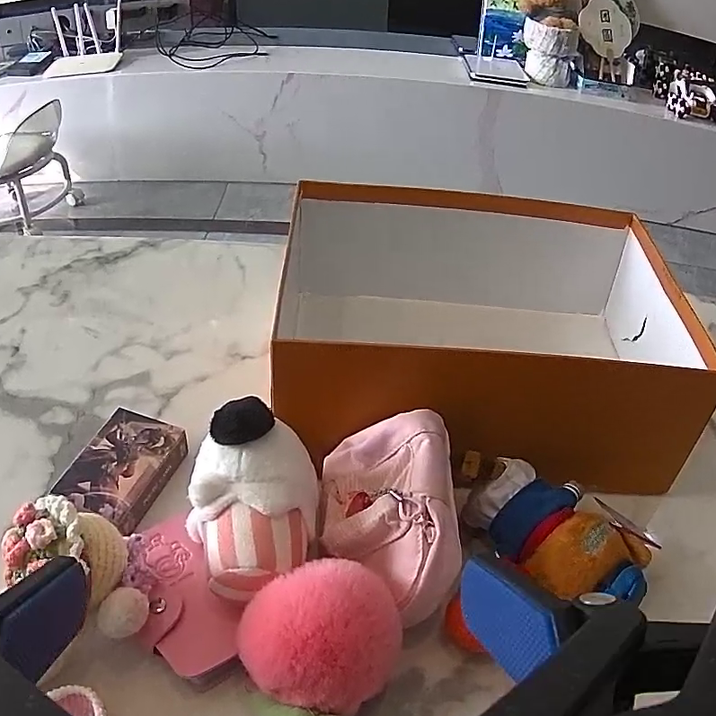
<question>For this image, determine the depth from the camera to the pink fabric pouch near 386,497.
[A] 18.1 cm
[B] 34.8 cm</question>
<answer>[B]</answer>
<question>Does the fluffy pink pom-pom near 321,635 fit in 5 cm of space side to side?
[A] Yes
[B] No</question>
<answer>[B]</answer>
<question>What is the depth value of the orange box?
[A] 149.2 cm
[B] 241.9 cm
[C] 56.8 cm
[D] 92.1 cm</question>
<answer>[C]</answer>
